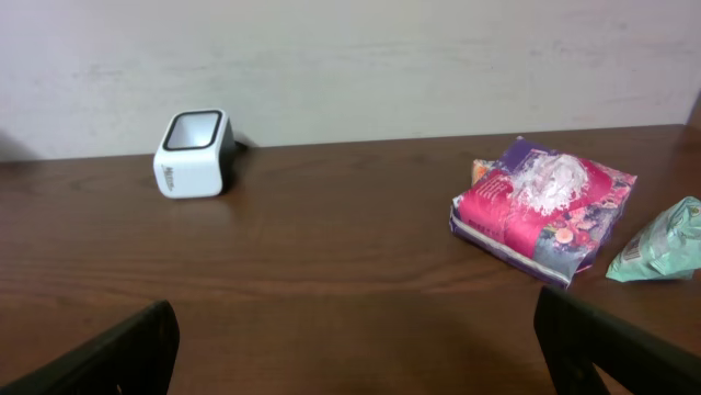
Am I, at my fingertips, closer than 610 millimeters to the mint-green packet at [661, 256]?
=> yep
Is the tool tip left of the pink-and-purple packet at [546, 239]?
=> yep
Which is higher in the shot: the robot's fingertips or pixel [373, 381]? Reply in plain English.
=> In the shot, the robot's fingertips appear higher than pixel [373, 381].
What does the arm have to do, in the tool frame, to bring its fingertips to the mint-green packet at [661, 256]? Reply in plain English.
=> In the end effector's own frame, reaching the mint-green packet at [661, 256] takes a move of 257 millimeters right, 94 millimeters down and 172 millimeters forward.
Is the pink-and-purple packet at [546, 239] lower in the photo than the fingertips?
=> Nope.
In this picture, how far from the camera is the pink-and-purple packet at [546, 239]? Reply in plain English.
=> I'd estimate 297 millimeters.
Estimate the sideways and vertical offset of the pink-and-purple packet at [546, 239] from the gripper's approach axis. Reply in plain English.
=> It's 166 millimeters right and 86 millimeters down in the gripper's frame.
